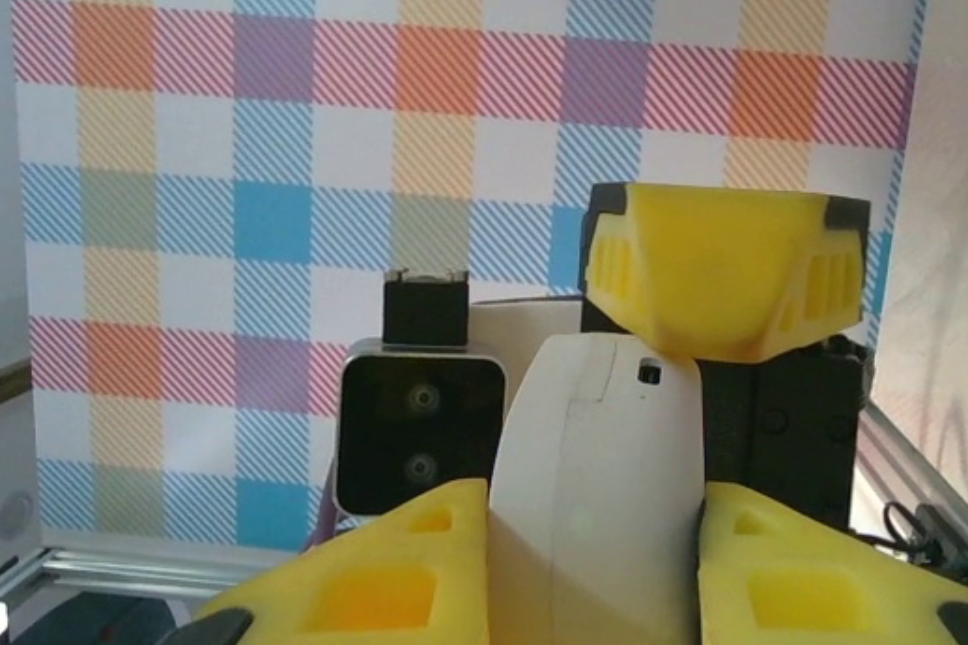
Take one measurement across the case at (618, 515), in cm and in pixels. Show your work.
Physical size ≈ 2.3 cm
Edges: (490, 515), (696, 515)
Size in the image = 696 - 490 = 206 px
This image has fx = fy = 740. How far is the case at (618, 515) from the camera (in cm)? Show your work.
Depth = focal length × physical size / size in the image = 740 × 2.3 / 206 = 8.3 cm
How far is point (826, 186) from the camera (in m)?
0.76
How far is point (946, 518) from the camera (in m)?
0.55
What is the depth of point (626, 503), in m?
0.08
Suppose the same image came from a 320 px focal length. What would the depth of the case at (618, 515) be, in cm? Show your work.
Depth = focal length × physical size / size in the image = 320 × 2.3 / 206 = 3.6 cm
